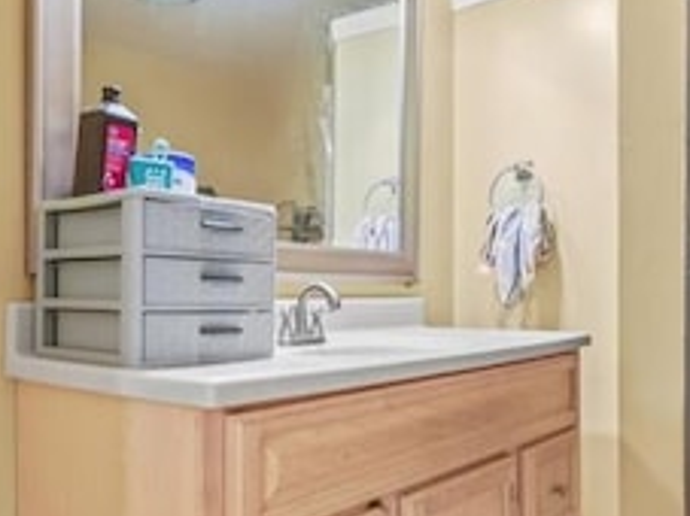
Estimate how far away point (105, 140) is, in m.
1.171
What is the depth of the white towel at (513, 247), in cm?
202.1
